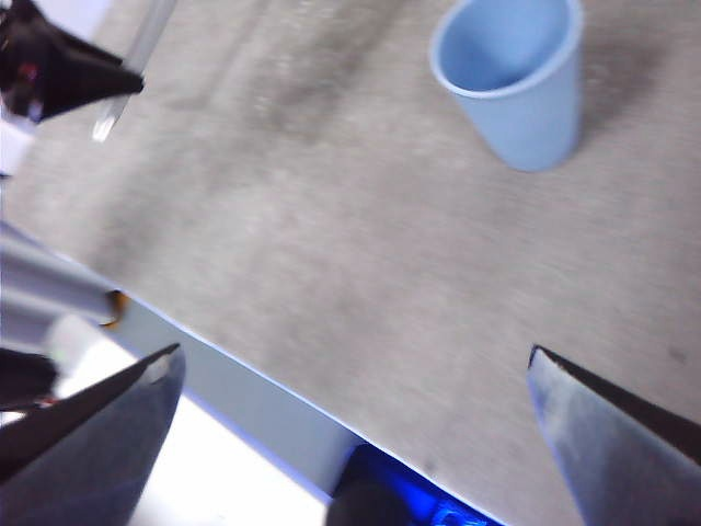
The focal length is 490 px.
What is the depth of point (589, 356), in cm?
30.2
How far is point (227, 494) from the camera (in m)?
0.396
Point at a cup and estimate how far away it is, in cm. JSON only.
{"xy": [505, 55], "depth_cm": 32.6}
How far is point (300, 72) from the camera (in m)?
0.518
